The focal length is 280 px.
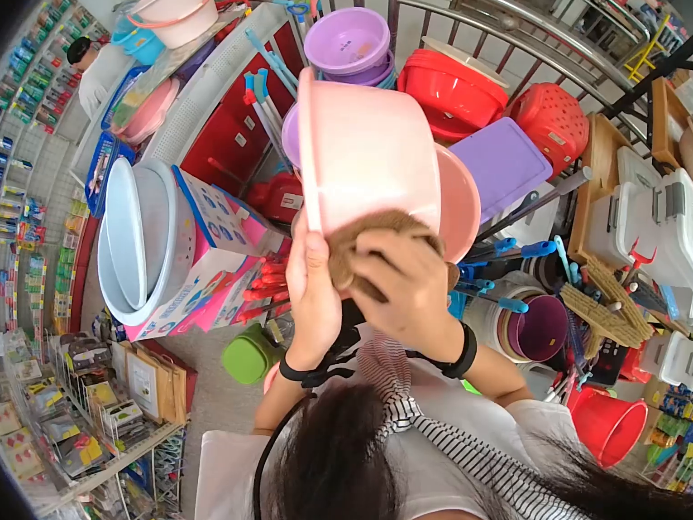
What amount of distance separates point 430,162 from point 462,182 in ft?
1.286

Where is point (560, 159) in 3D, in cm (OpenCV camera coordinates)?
(79.5, -37.7, 75.8)

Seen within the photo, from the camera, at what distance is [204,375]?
53.66 inches

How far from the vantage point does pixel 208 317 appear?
91.4 cm

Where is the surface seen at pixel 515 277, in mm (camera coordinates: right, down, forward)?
(603, 67, 864)

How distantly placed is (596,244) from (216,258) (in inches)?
47.34

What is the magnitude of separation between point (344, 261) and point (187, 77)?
3.285ft

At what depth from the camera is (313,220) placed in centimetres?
22.7

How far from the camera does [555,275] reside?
0.873 m

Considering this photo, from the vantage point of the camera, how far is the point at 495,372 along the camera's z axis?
316 mm

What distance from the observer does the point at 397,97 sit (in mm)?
271

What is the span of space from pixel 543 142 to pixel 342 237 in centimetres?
95.8

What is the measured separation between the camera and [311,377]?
281 millimetres

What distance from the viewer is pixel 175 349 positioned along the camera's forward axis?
4.721ft

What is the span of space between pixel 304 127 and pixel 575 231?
890 mm

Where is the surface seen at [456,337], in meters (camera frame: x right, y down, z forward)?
(0.111, 0.079, 0.258)

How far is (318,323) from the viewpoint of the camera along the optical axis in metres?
0.235
